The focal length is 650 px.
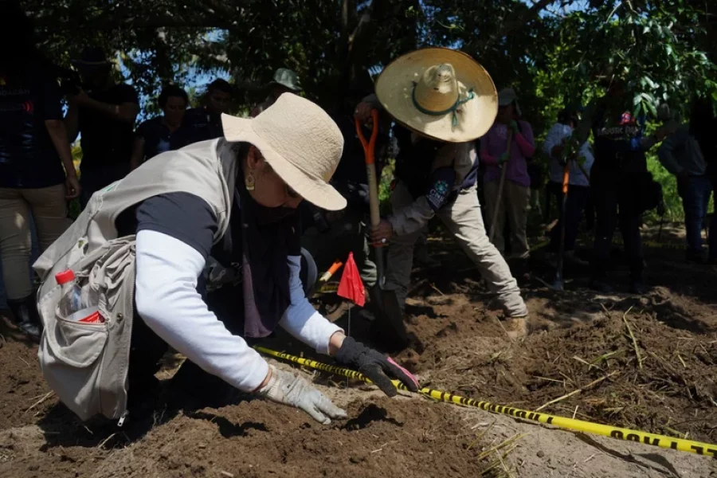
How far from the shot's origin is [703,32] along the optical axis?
13.3 ft

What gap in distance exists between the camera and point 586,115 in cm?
477

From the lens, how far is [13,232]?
4.30 meters

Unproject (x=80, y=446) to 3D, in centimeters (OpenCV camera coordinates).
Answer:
(-118, 88, 275)

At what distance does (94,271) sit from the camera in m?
2.45

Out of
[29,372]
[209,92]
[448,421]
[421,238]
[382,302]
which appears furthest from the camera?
[421,238]

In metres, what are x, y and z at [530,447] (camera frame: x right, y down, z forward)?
(0.76, 0.92, 2.86)

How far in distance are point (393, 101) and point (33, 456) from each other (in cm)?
295

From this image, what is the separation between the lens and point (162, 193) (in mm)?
2295

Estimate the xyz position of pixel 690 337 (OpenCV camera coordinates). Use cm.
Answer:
(194, 58, 382)

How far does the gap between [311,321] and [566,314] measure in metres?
2.88

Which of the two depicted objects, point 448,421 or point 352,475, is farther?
point 448,421

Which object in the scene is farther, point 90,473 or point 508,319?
point 508,319

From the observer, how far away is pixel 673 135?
288 inches

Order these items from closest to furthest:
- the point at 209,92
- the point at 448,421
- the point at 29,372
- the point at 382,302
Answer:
the point at 448,421 → the point at 29,372 → the point at 382,302 → the point at 209,92

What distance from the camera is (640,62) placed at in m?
3.80

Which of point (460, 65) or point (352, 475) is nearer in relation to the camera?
point (352, 475)

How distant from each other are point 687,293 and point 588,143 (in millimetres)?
2140

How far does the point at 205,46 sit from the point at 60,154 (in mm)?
3651

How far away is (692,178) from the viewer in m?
7.24

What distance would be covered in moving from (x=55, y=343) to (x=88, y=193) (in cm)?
293

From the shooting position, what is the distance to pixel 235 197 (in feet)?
8.38

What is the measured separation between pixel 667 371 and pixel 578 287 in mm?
2641
